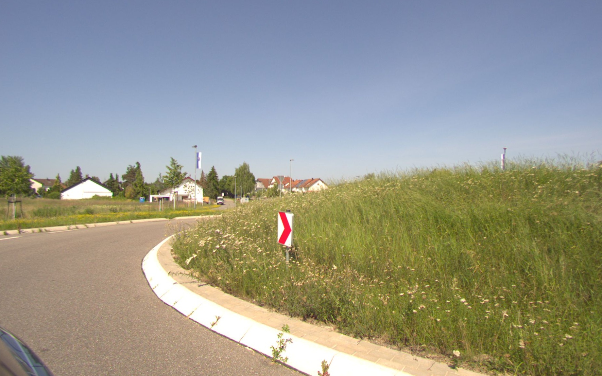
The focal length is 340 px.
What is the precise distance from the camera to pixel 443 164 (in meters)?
10.4

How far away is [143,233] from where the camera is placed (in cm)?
1486

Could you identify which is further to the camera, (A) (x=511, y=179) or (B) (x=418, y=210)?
(A) (x=511, y=179)

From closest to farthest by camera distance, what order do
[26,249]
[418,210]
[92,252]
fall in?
[418,210], [92,252], [26,249]

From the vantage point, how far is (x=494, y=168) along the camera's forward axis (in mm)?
9245

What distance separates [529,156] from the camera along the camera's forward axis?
854 centimetres

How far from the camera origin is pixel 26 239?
499 inches

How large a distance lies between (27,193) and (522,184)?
86.5ft

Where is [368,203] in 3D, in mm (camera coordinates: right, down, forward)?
(1358, 312, 6824)

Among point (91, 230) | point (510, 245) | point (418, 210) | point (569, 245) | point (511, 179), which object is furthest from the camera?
point (91, 230)

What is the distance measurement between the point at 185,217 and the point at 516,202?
72.9 feet

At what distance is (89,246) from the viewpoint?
1039 cm

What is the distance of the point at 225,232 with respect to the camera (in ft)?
27.2

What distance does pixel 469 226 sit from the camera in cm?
490

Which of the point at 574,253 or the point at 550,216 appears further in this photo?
the point at 550,216

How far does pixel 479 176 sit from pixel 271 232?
18.2ft

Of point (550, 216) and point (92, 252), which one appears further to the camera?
point (92, 252)

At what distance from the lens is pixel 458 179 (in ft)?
26.8

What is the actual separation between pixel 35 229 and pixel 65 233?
129 centimetres

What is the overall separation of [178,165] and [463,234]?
88.2ft

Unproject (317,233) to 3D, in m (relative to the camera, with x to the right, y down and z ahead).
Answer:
(0.30, 0.77, 5.95)

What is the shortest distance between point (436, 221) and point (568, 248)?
1.50 metres

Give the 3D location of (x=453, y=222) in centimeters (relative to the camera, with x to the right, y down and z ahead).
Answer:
(226, 51, 510)
